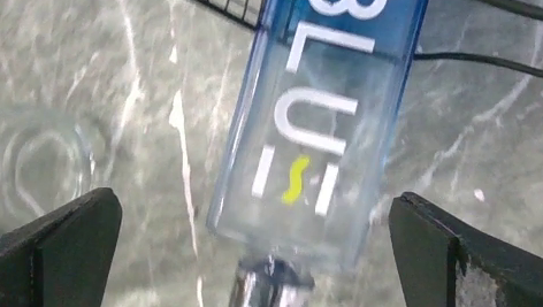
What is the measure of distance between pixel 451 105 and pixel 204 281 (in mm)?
169

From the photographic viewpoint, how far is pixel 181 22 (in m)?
0.311

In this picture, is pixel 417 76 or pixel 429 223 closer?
pixel 429 223

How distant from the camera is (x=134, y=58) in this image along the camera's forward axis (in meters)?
0.328

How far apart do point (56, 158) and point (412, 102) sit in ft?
0.798

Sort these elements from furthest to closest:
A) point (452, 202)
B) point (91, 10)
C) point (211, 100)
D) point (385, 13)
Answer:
point (91, 10), point (211, 100), point (452, 202), point (385, 13)

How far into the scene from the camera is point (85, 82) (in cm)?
34.7

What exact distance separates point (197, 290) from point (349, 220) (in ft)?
0.480

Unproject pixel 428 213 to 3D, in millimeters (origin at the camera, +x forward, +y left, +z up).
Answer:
(119, -37, -14)

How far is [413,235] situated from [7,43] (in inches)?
14.69

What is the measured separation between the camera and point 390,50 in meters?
0.178

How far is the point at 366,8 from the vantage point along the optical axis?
0.179 metres

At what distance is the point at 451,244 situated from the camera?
100mm

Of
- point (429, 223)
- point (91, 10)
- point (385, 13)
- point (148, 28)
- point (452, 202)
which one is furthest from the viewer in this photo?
point (91, 10)

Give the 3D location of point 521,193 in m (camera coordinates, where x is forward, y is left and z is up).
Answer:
(0.221, -0.111, -0.018)

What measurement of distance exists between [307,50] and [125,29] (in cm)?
19.1

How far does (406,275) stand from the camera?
0.135m

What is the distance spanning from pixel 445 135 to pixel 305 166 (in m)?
0.089

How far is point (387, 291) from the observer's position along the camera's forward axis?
0.809 ft

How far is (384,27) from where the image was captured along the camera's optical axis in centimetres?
17.8

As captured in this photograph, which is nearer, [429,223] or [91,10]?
[429,223]

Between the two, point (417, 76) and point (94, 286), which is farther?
point (417, 76)

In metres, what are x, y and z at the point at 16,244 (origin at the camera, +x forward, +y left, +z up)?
(0.101, 0.051, -0.018)
